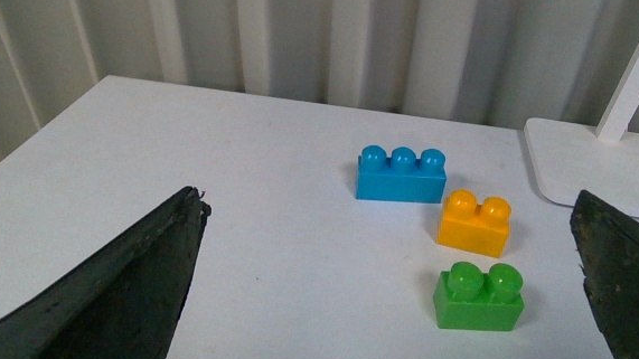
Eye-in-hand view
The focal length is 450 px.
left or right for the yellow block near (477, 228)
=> right
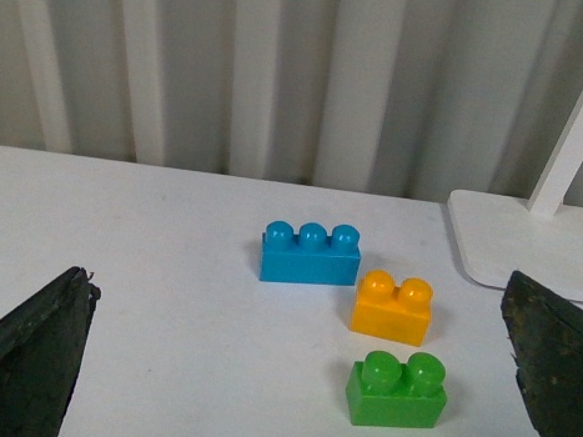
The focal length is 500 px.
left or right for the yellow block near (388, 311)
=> right
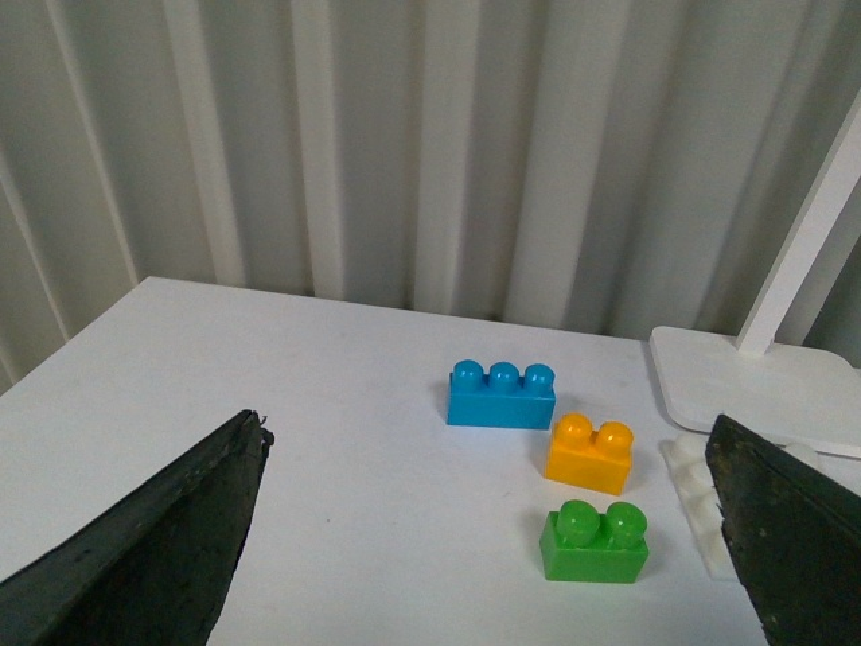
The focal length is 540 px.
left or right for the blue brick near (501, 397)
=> right
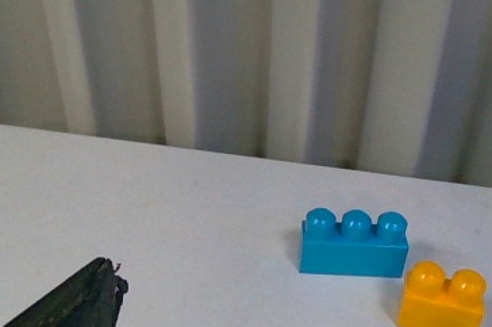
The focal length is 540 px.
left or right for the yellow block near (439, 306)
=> right
